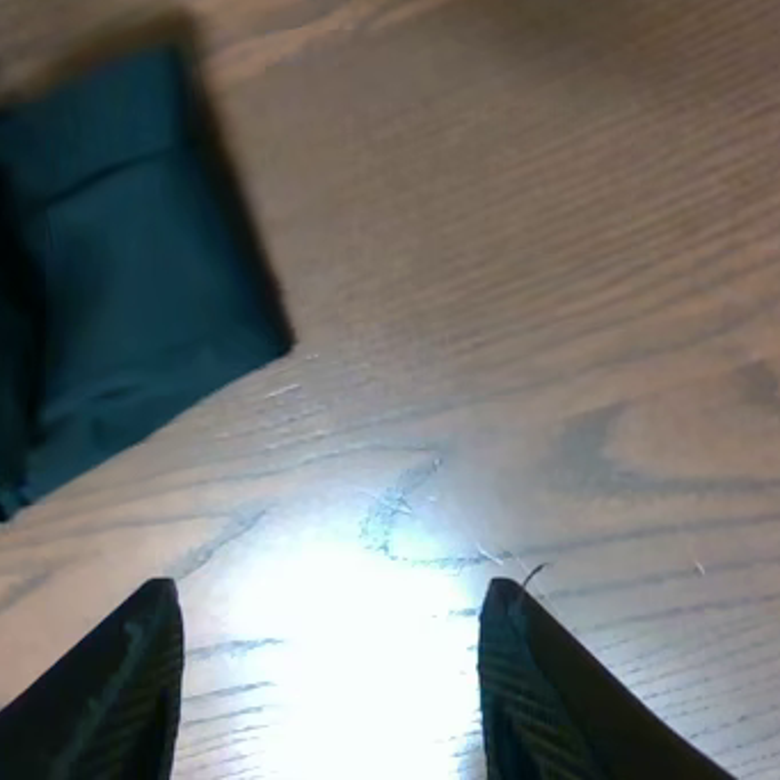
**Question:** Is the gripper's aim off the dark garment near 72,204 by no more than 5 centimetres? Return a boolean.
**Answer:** false

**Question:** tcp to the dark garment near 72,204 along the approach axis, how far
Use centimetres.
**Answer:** about 24.8 centimetres

